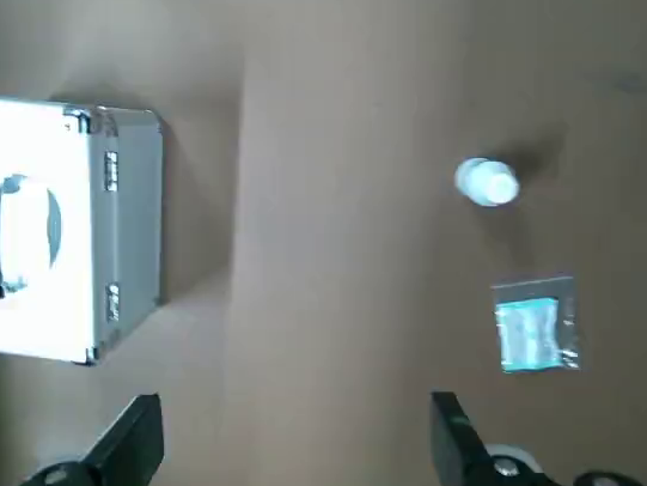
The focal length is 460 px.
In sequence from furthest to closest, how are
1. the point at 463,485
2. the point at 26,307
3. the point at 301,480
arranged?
the point at 301,480 → the point at 26,307 → the point at 463,485

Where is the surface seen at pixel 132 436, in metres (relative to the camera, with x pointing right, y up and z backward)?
(-0.049, -0.049, -0.118)

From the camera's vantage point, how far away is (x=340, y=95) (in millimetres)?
519

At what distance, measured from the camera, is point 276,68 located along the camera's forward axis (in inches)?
20.47

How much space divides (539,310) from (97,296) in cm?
49.0

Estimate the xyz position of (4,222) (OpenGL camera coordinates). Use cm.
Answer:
(-29.7, 2.0, -42.8)

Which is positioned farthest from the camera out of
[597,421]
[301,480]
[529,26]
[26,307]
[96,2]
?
[301,480]

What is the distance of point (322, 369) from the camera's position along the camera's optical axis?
1.970ft

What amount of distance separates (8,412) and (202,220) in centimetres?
41.8

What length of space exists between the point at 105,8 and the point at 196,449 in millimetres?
575

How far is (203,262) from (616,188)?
49.1 centimetres

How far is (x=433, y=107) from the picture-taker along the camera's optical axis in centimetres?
51.2

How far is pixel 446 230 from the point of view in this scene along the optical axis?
1.781 ft

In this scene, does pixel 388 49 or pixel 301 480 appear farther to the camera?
pixel 301 480

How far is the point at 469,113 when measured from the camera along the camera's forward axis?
510 mm

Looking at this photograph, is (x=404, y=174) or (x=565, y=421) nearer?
(x=404, y=174)

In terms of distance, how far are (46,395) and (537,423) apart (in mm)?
667

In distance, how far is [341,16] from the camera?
500mm

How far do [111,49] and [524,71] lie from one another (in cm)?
46.7

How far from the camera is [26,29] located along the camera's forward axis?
537 mm

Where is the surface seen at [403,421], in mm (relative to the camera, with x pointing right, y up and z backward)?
(105, -234, -607)

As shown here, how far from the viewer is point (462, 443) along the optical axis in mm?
109
